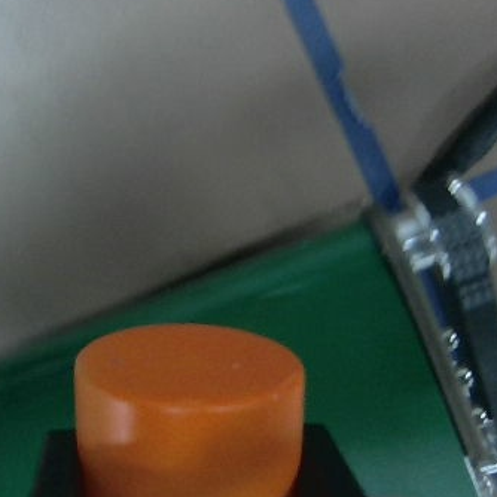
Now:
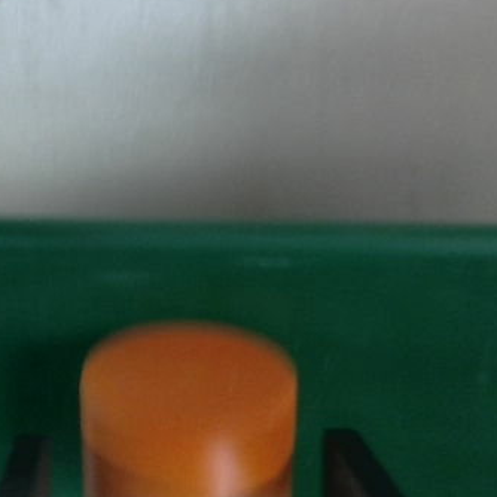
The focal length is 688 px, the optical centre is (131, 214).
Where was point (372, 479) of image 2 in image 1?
on the gripper
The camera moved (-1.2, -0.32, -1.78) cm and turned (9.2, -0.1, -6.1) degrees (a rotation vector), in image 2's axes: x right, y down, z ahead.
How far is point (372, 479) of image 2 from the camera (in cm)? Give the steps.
In image 1: it moves with the camera, so can't triangulate
Depth by eye ≈ 12.9 cm
